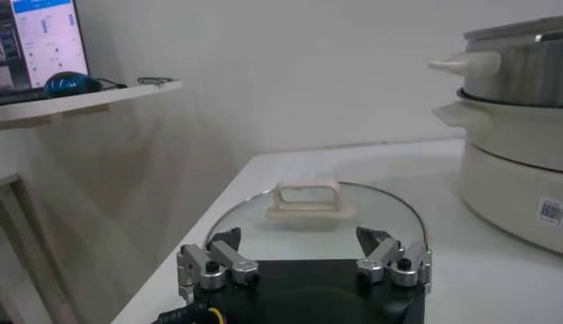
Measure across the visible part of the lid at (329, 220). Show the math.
Physical span ≈ 28.7 cm
Edge pixels: (217, 223), (421, 218)
Span in pixels = √((421 − 217)² + (223 − 218)²) = 204 px
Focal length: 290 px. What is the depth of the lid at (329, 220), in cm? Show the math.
Distance from the camera = focal length × physical span ÷ span in pixels = 290 × 28.7 ÷ 204 = 40.8 cm
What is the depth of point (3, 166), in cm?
92.0
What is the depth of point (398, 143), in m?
0.684
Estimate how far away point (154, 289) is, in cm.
32.0
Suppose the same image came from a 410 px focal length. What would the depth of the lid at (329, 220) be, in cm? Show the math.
Distance from the camera = focal length × physical span ÷ span in pixels = 410 × 28.7 ÷ 204 = 57.7 cm
